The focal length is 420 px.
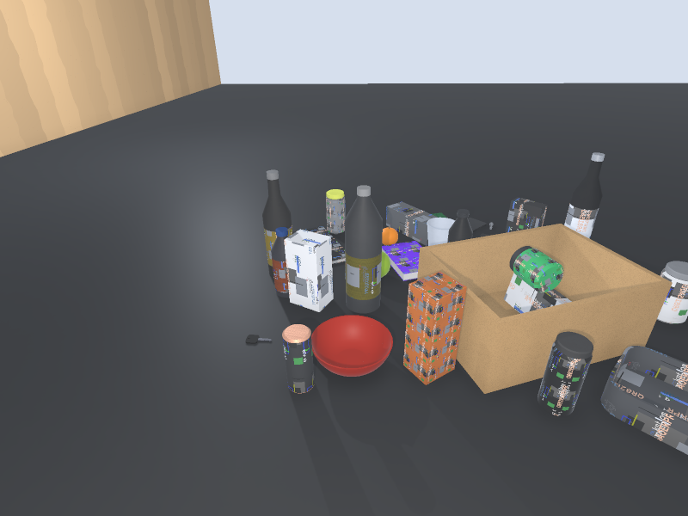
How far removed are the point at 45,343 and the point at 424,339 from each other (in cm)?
85.2

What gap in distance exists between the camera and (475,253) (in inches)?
40.10

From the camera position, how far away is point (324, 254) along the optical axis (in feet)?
3.27

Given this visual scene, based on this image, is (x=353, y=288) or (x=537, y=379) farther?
(x=353, y=288)

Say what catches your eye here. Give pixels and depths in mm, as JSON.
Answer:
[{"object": "bowl", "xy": [352, 345], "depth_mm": 926}, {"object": "box", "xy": [408, 221], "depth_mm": 1379}, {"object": "jar", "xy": [565, 373], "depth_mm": 707}, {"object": "book", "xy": [404, 259], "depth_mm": 1225}]

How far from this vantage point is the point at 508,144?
8.043 ft

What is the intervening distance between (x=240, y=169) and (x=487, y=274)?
1.44m

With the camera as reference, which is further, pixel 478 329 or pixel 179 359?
pixel 179 359

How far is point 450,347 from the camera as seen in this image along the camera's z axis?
819mm

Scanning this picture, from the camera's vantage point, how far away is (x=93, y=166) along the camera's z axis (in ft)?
7.18

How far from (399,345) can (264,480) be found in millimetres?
401

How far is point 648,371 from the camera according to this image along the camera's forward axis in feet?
2.75

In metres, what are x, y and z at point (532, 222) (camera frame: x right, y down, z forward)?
(0.529, -0.100, 1.174)

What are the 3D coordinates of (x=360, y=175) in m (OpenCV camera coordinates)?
(0.079, -0.388, 1.980)

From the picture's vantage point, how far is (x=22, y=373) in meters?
0.87

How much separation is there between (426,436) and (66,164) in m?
2.35

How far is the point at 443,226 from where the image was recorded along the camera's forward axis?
1296 millimetres

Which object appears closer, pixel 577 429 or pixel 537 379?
pixel 577 429
